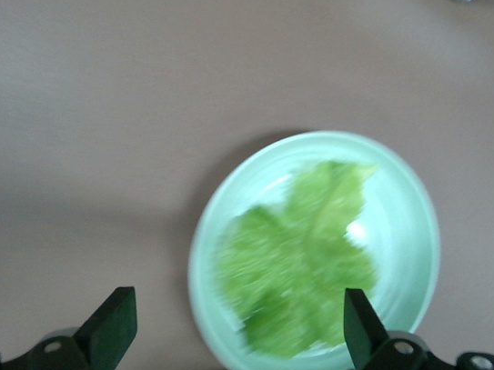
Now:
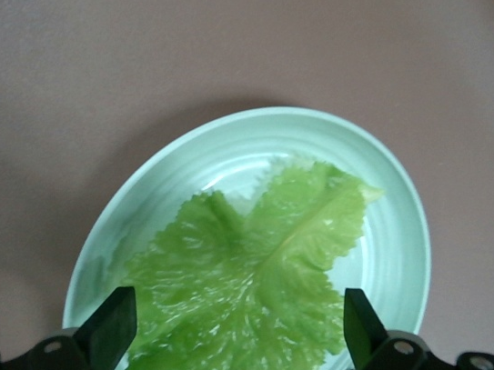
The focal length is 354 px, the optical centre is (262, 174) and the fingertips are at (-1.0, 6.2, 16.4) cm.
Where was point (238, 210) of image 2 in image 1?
[276, 212]
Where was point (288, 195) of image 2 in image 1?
[306, 192]
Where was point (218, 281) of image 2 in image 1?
[278, 260]
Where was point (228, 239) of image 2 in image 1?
[276, 232]
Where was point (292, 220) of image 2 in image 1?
[313, 207]
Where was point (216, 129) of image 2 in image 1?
[248, 166]
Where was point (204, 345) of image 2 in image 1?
[281, 304]
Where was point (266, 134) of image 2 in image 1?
[280, 156]
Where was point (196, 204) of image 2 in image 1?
[249, 216]
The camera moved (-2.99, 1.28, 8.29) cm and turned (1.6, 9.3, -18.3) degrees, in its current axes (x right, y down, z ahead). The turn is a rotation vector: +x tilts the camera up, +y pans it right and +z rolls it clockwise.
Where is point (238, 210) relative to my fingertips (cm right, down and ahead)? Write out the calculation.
In image 1: (276, 212)
Lens distortion: small
Without the rotation = (276, 212) rotated by (-1.6, -9.3, 18.3) degrees = (205, 216)
Shift in x = 205 - 238 = -33 px
Pixels from centre = 205 - 262 = -57 px
Depth = (focal length * move right - pixels from centre * move ahead) / shift = (354 * (-2.99) - (-57) * 8.29) / (-33) = (-1058.46 - (-472.53)) / (-33) = -585.93 / (-33) = 17.8 cm
Right of the camera = (x - centre x) * depth / focal length = (238 - 262) * 17.8 / 354 = -1.2 cm
Down from the camera = (y - centre y) * depth / focal length = (210 - 174) * 17.8 / 354 = 1.8 cm
Offset = (right, down, depth) - fingertips = (-1.2, 1.8, 17.8) - (-1.0, 6.2, 16.4) = (-0.2, -4.4, 1.4) cm
Between the fingers? no
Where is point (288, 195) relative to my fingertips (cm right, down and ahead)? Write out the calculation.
In image 1: (306, 192)
Lens distortion: small
Without the rotation = (306, 192) rotated by (-1.6, -9.3, 18.3) degrees = (240, 205)
Shift in x = 240 - 288 = -48 px
Pixels from centre = 240 - 262 = -22 px
Depth = (focal length * move right - pixels from centre * move ahead) / shift = (354 * (-2.99) - (-22) * 8.29) / (-48) = (-1058.46 - (-182.38)) / (-48) = -876.08 / (-48) = 18.3 cm
Right of the camera = (x - centre x) * depth / focal length = (288 - 262) * 18.3 / 354 = 1.3 cm
Down from the camera = (y - centre y) * depth / focal length = (195 - 174) * 18.3 / 354 = 1.1 cm
Offset = (right, down, depth) - fingertips = (1.3, 1.1, 18.3) - (-1.0, 6.2, 16.4) = (2.3, -5.1, 1.9) cm
Between the fingers? no
